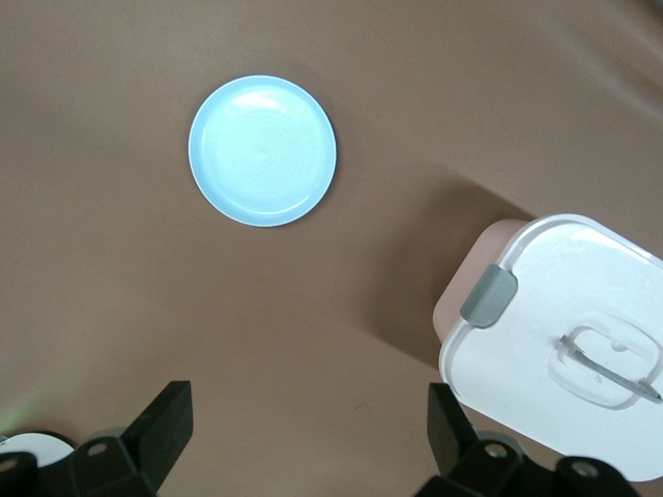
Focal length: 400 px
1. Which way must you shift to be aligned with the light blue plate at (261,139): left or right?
Left, judging by the image.
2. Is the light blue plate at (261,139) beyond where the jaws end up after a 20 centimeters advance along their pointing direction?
yes
